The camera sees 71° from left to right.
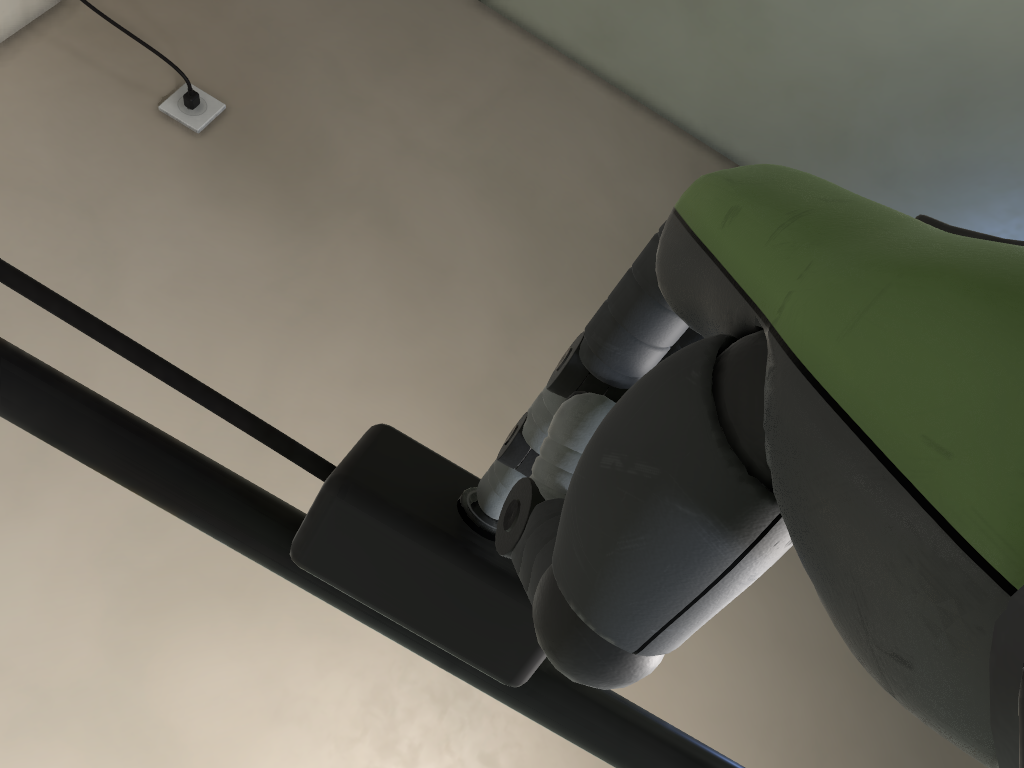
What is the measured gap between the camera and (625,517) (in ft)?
0.310

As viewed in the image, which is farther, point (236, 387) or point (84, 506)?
point (236, 387)

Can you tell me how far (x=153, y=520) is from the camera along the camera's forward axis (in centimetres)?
104.3

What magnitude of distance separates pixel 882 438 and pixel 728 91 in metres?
1.712

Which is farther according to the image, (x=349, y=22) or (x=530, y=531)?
(x=349, y=22)

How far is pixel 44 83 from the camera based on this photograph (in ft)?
4.159

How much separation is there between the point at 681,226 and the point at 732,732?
4.094ft

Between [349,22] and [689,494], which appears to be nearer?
[689,494]

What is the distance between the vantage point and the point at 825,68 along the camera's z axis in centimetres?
145.5

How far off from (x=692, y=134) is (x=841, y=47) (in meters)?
0.375

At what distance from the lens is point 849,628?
2.77 inches

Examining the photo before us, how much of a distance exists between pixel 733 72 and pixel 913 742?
134.8cm

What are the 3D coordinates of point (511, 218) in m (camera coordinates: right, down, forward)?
(-0.001, -0.335, 1.454)

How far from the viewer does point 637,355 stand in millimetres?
149

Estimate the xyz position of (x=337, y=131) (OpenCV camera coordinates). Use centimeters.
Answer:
(-34.3, -49.6, 141.3)

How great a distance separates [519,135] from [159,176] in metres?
0.718

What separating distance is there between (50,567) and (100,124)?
0.770 m

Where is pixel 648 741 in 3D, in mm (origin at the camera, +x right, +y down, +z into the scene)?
(38, 99, 199)

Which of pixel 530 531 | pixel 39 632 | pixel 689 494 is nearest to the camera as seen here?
pixel 689 494

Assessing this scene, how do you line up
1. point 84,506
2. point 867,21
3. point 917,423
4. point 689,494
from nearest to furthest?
point 917,423
point 689,494
point 84,506
point 867,21

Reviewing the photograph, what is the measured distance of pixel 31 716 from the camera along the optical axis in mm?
913

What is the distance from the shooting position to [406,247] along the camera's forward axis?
1353 millimetres

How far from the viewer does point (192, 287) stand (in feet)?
3.935
